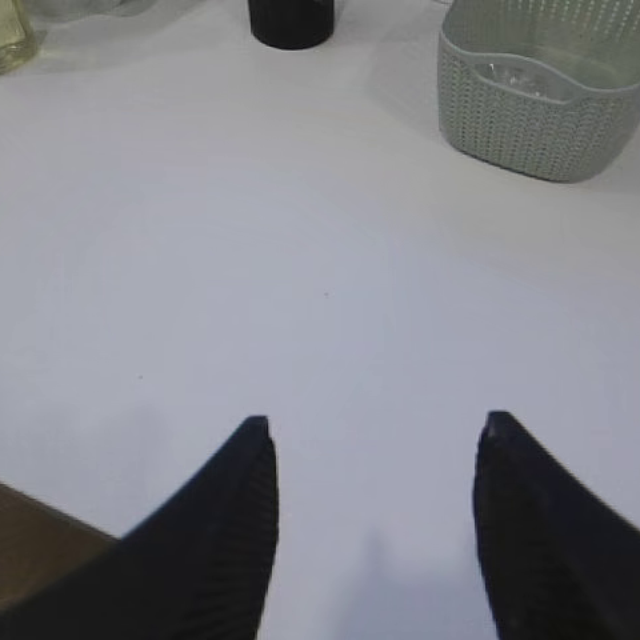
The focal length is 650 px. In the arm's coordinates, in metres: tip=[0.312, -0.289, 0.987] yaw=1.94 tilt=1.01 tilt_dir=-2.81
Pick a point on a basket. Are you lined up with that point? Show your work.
Basket: at (547, 79)
Going straight down, the gripper lands at: (339, 607)
Gap right in the image ~ 0.128 m
Gap up in the image ~ 0.299 m
Image right, in the arm's axes = (cos(yaw), sin(yaw)) = (cos(1.94), sin(1.94)) = (-0.361, 0.933)
Image up, in the arm's axes = (-sin(yaw), cos(yaw)) = (-0.933, -0.361)
Move = gap right * image right + gap up * image up = 0.128 * (-0.361, 0.933) + 0.299 * (-0.933, -0.361) = (-0.325, 0.011) m
New position = tip + move = (0.312, -0.289) + (-0.325, 0.011) = (-0.013, -0.278) m
Length of the move = sqrt((-0.325)**2 + 0.011**2) = 0.325 m
Lined up (within 0.02 m)? 0.325 >= 0.02, so no
